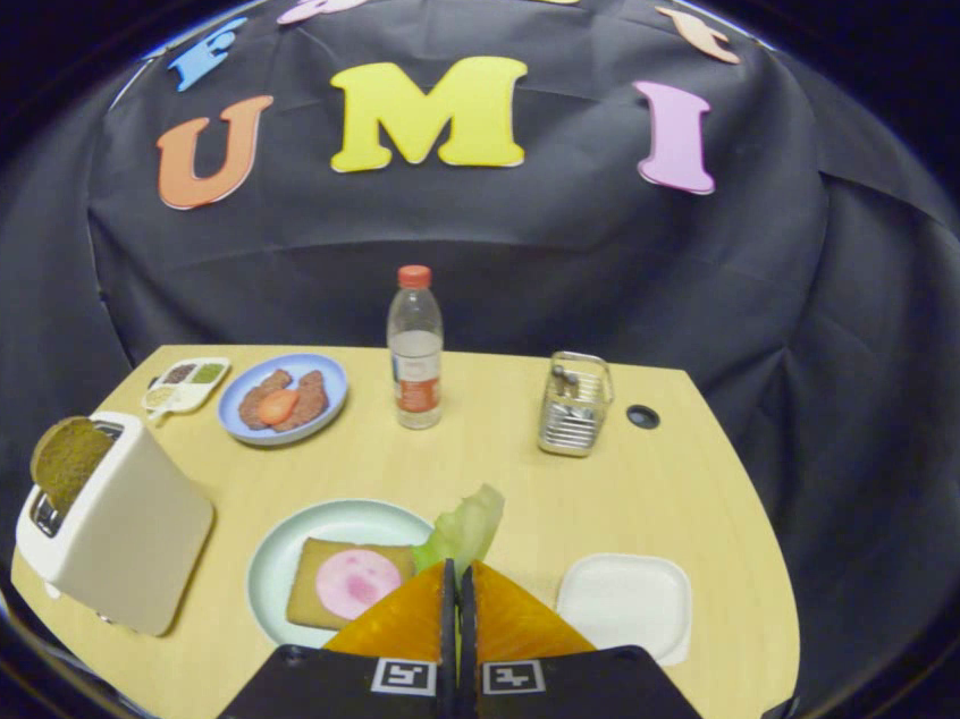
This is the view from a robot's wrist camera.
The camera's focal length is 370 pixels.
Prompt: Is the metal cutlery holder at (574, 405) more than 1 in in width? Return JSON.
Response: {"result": true}

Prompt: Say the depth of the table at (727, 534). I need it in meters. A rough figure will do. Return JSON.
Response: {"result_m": 0.32}

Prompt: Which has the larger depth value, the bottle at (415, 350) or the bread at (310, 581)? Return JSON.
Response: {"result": "bottle"}

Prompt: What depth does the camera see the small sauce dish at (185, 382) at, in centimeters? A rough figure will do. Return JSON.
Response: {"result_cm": 52}

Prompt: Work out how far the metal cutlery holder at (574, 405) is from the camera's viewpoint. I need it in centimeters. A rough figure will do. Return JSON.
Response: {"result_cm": 40}

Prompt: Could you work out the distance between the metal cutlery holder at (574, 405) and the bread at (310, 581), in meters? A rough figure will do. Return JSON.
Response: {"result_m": 0.35}

